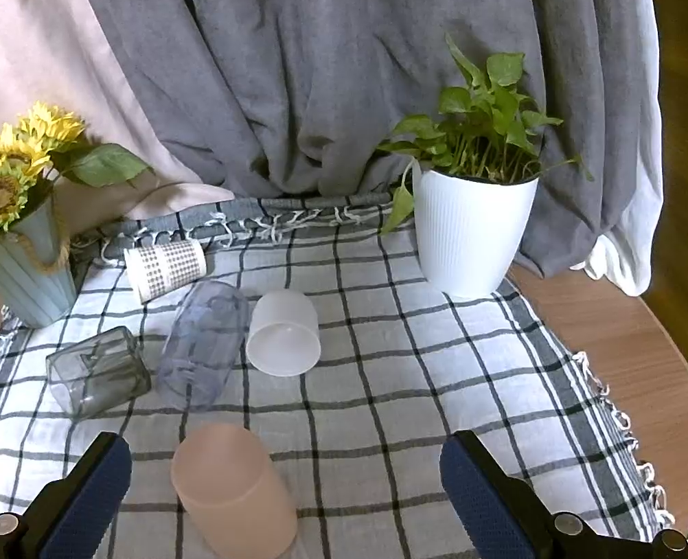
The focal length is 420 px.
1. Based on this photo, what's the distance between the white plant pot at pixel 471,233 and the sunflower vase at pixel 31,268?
50.6 cm.
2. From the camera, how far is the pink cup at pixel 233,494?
20.6 cm.
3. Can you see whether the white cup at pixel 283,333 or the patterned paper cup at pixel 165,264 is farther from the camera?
The patterned paper cup.
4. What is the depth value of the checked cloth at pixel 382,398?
38.4 cm.
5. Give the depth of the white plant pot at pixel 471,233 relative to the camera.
42.8 cm.
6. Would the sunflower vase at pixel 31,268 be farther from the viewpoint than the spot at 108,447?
Yes.
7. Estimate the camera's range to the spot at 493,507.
8.0 cm.
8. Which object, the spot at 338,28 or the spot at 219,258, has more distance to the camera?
The spot at 219,258.
